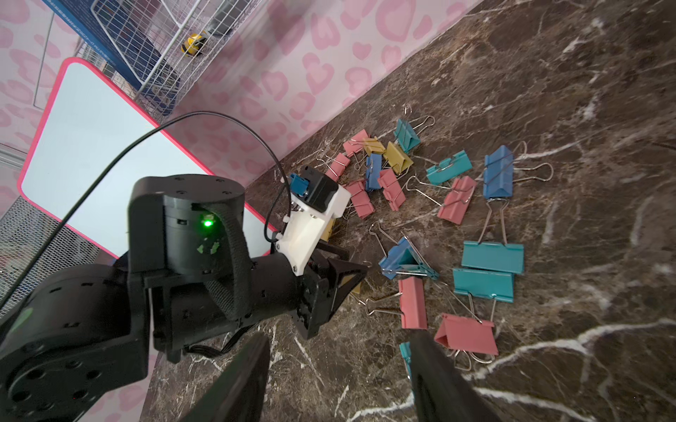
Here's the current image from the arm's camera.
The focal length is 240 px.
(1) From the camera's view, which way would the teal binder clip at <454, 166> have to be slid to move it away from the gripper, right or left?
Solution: Right.
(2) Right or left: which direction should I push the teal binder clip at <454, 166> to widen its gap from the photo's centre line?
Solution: Right.
